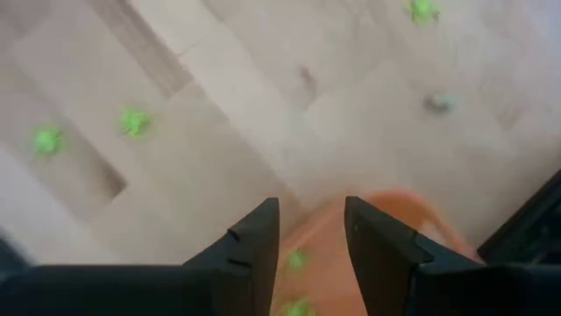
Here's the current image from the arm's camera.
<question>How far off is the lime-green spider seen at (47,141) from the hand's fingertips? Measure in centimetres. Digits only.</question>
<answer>21.9</answer>
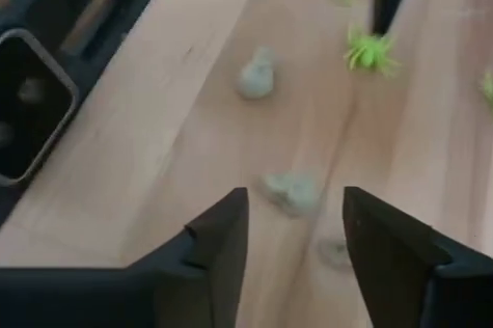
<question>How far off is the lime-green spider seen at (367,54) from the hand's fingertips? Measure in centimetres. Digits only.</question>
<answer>9.7</answer>
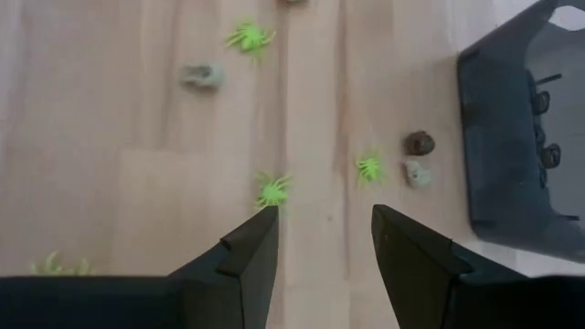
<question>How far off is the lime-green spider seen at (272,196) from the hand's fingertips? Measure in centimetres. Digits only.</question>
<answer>7.8</answer>
